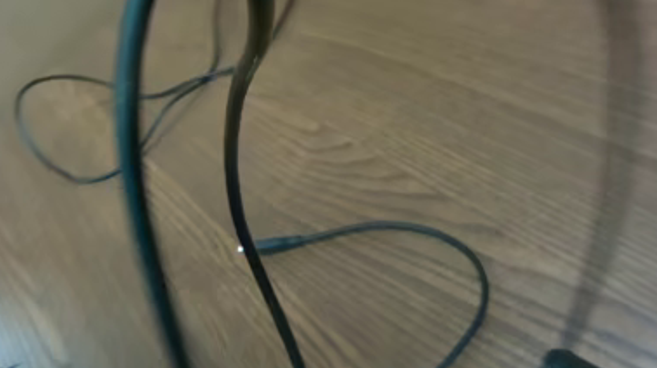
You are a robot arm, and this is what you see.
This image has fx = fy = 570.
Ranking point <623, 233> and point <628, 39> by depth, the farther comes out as point <628, 39>.
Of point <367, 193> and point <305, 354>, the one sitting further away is point <367, 193>.
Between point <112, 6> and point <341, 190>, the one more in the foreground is point <341, 190>.
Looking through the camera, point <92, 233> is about 0.521 metres away.
